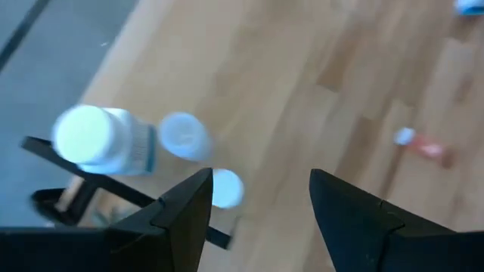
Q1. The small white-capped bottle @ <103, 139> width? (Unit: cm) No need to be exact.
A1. 5cm.

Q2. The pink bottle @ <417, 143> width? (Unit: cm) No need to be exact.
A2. 3cm.

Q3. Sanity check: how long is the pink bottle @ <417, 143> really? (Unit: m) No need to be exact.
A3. 0.10m.

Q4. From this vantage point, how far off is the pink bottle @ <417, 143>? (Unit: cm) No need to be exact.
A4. 38cm.

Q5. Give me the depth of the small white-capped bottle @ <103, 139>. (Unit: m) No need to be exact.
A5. 0.16m.

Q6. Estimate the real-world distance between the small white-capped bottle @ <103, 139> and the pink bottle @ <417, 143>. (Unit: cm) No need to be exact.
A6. 43cm.

